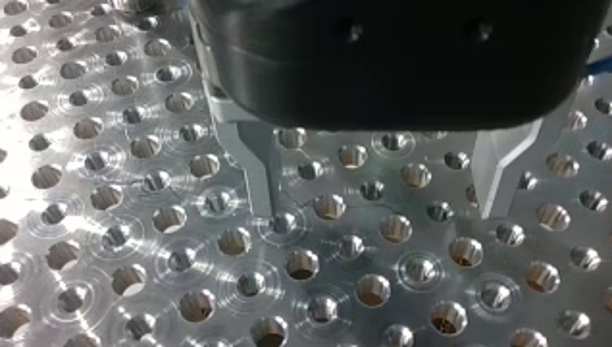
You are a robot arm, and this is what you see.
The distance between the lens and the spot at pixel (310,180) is 173 mm.
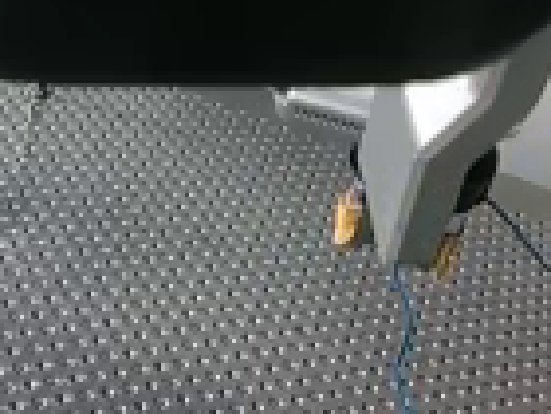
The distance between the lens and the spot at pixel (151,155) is 914 mm.
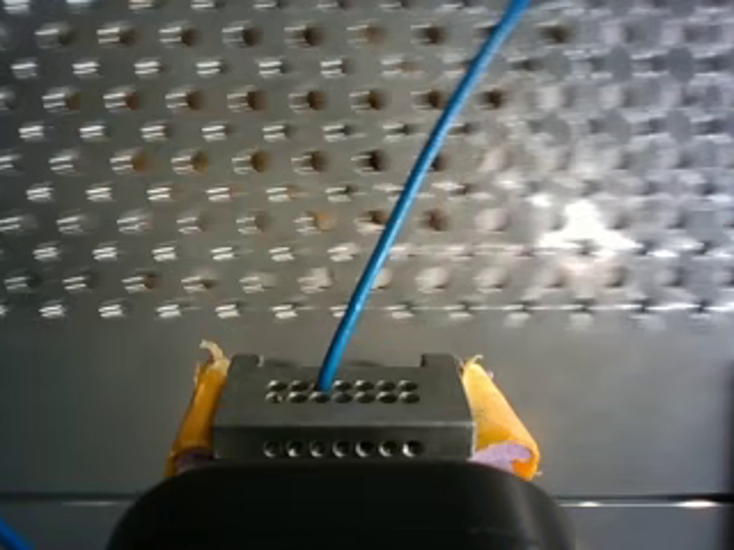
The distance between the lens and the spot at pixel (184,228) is 231 mm.
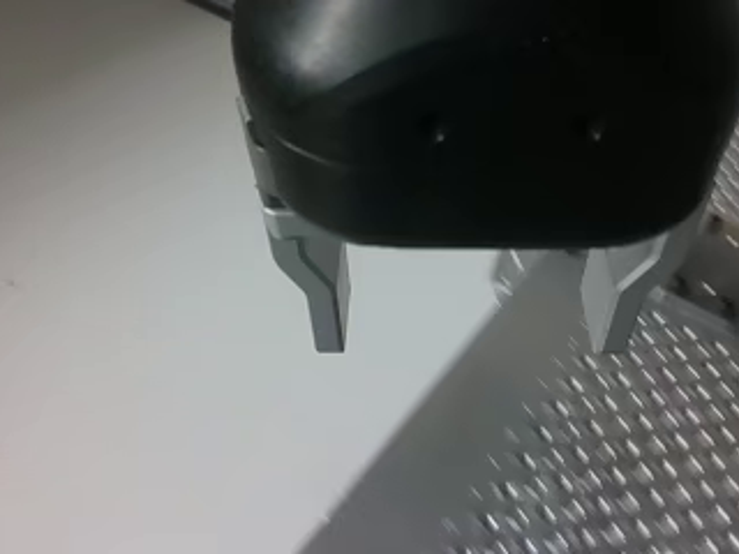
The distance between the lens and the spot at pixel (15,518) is 305 mm.
